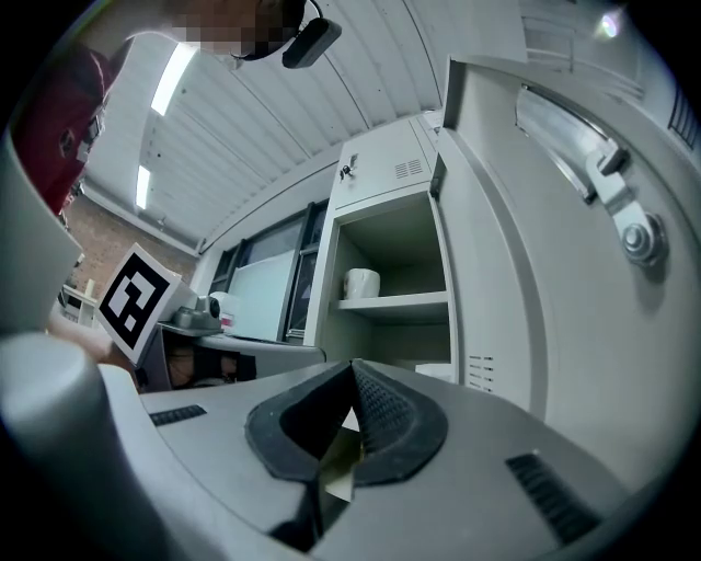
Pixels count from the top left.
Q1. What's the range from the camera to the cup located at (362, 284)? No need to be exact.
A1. 39 centimetres

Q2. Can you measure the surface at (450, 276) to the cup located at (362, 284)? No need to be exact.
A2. 20 centimetres

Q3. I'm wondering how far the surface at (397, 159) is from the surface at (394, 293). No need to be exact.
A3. 48 centimetres

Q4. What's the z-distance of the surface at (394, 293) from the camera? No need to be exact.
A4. 67 centimetres

